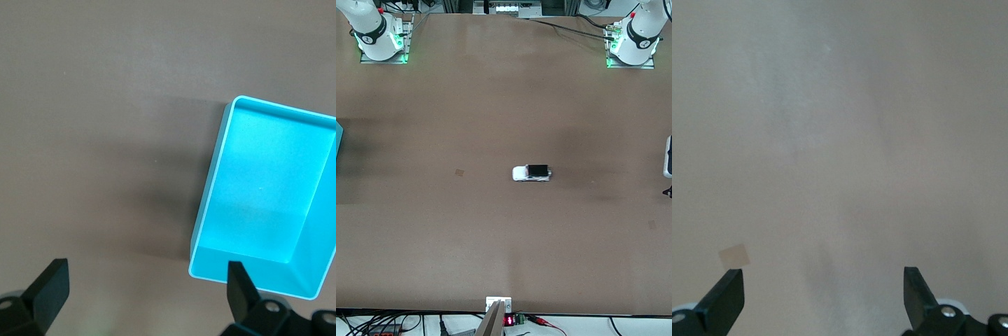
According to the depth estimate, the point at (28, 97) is 51 cm from the camera.
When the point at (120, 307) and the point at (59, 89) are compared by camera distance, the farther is the point at (120, 307).
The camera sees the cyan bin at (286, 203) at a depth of 54 cm.
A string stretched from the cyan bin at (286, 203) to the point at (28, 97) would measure 54 cm.
